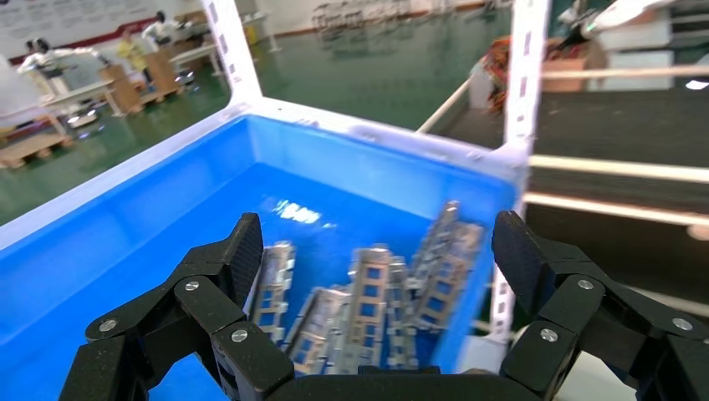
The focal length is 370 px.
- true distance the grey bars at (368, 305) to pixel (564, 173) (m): 0.795
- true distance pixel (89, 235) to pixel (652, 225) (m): 1.530
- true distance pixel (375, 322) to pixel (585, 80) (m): 1.462
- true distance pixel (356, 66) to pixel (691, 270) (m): 4.310
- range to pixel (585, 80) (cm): 135.4
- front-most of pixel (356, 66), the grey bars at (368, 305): grey bars at (368, 305)
